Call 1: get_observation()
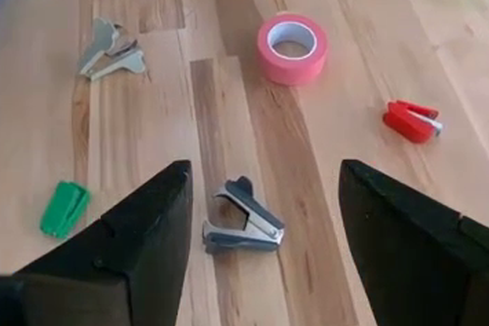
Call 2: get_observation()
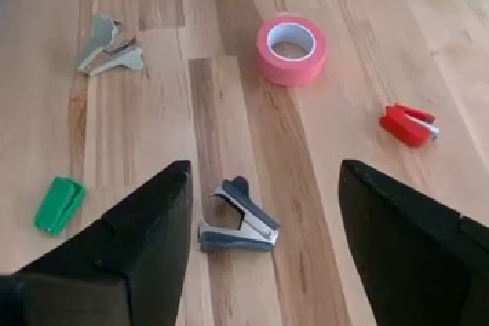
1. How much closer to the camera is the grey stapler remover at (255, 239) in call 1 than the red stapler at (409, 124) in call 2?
0.050 meters
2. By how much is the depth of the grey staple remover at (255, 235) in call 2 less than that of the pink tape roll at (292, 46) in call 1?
0.107 meters
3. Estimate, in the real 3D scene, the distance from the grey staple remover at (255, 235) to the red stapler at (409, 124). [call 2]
0.153 meters
